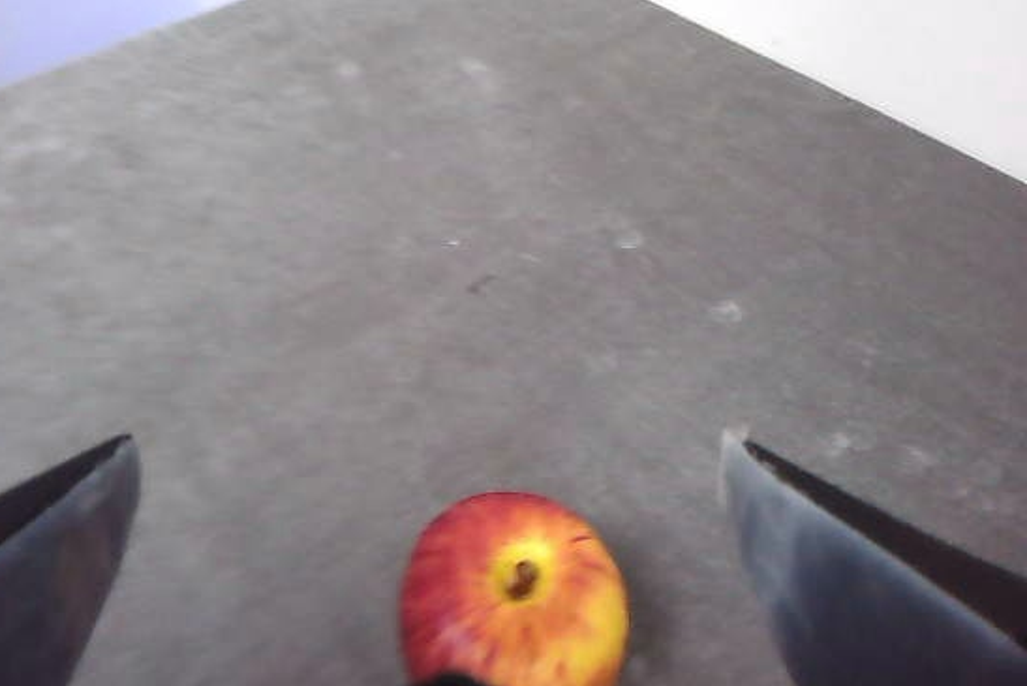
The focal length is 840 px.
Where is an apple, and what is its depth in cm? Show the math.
Pixel: (511, 589)
Opposite edges: (413, 551), (620, 665)
Apparent size = √((620 - 413)² + (665 - 551)²) = 236 px
Real size ≈ 7.2 cm
Distance from the camera = focal length · real size / apparent size = 840 · 7.2 / 236 = 25.6 cm
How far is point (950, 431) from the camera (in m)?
0.358
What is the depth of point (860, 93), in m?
0.529
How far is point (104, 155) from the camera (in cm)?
51.4
